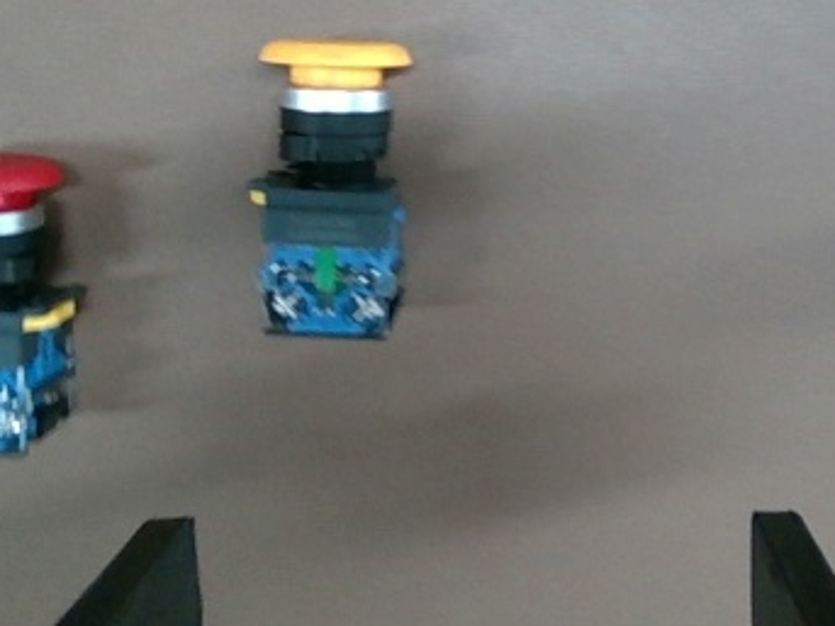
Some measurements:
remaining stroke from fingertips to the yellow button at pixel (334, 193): 9.2cm
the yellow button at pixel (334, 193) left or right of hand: Left
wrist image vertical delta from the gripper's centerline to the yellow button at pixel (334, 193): Up 4.8cm
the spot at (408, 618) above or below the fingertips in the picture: Below
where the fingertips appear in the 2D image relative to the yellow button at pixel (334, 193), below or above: Below
